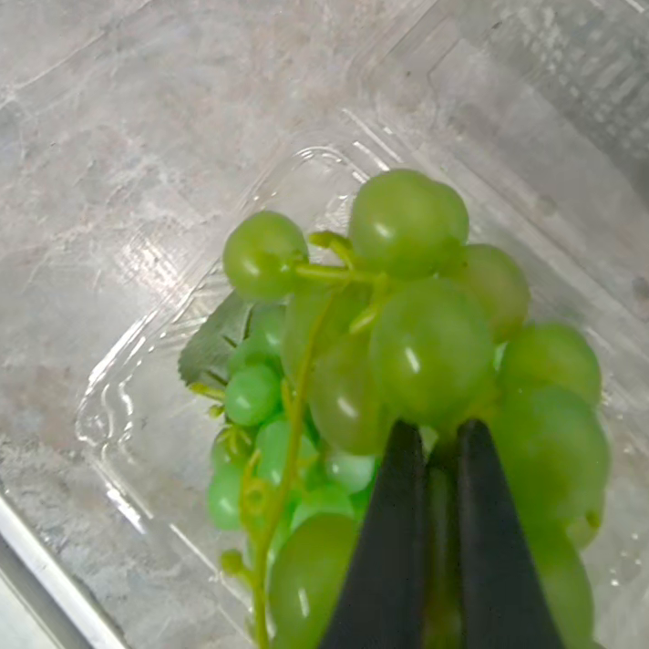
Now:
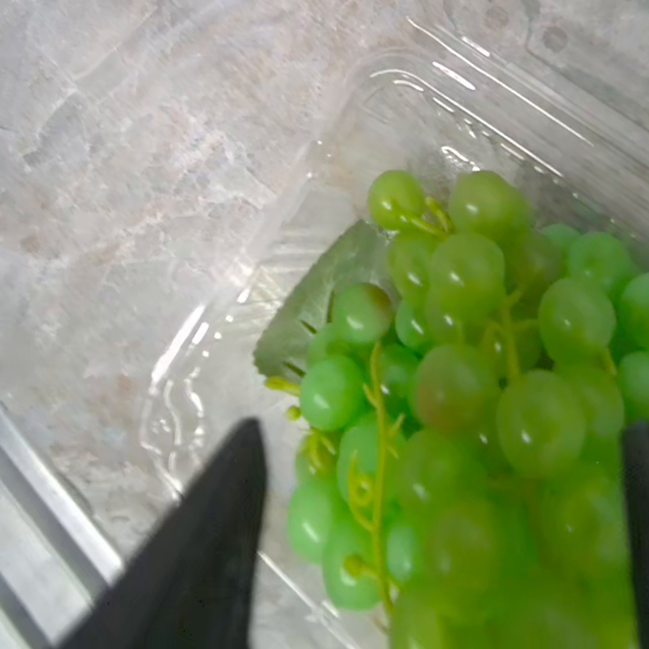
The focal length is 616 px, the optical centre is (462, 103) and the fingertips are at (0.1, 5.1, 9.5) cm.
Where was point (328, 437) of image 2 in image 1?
[246, 431]
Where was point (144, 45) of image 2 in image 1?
[88, 65]
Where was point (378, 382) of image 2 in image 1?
[289, 387]
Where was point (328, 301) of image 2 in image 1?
[247, 318]
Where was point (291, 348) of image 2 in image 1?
[212, 358]
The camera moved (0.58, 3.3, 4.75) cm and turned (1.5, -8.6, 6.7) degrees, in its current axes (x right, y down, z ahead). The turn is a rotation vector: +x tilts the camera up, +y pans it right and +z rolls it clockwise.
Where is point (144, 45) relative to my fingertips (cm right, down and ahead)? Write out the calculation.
In image 1: (88, 65)
Lens distortion: small
With the camera's turn undone = (88, 65) rotated by (-1.5, 8.6, -6.7) degrees = (204, 119)
Shift in y = 119 − 45 = 74 px
Pixels from centre = 119 − 103 = 16 px
Depth = (focal length × move down − pixels from centre × move ahead) ÷ shift = (616 × 3.3 − 16 × 4.75) ÷ 74 = (2032.8 − 76) ÷ 74 = 1956.8 ÷ 74 = 26.4 cm
Right of the camera = (x − centre x) × depth ÷ focal length = (144 − 462) × 26.4 ÷ 616 = -13.6 cm
Down from the camera = (y − centre y) × depth ÷ focal length = (45 − 103) × 26.4 ÷ 616 = -2.5 cm
From the fingertips = (right, down, depth) − fingertips = (-13.6, -2.5, 26.4) − (0.1, 5.1, 9.5) = (-13.7, -7.6, 16.9) cm
Between the fingers? no
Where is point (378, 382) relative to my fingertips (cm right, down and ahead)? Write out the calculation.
In image 1: (289, 387)
Lens distortion: small, but non-square pixels can throw off triangulation
Estimated depth ≈ 14.9 cm
Right of the camera ≈ -2.0 cm
Down from the camera ≈ 6.3 cm
From the fingertips = (right, down, depth) − fingertips = (-2.0, 6.3, 14.9) − (0.1, 5.1, 9.5) = (-2.1, 1.2, 5.4) cm
Between the fingers? no
